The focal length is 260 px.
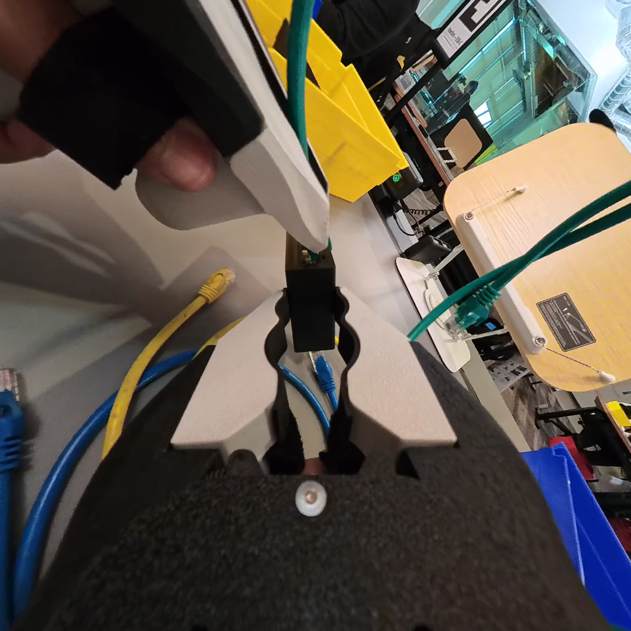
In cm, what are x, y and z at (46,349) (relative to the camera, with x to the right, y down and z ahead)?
(-12.3, 1.6, 12.1)

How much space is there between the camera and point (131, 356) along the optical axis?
14.3 cm

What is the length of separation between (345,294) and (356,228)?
0.340 metres

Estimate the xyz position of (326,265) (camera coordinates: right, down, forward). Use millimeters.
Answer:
(5, -23, 121)

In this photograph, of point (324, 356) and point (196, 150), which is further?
point (324, 356)

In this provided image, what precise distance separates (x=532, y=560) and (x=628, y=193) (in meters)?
0.136

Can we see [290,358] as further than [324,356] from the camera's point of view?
No

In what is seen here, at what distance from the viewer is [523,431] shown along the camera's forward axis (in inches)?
115.20

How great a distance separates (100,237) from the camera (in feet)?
0.518

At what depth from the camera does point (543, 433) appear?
3463 millimetres

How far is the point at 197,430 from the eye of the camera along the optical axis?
0.065 meters

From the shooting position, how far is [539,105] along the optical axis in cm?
478.2

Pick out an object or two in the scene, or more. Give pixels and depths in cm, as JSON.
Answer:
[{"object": "switch", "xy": [311, 307], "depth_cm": 13.4}]

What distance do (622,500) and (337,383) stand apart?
3.009 metres

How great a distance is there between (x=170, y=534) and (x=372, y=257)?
41.8 cm

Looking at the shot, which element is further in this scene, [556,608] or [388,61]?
[388,61]

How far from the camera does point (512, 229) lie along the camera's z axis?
1.243 feet

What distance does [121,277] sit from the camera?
156 millimetres
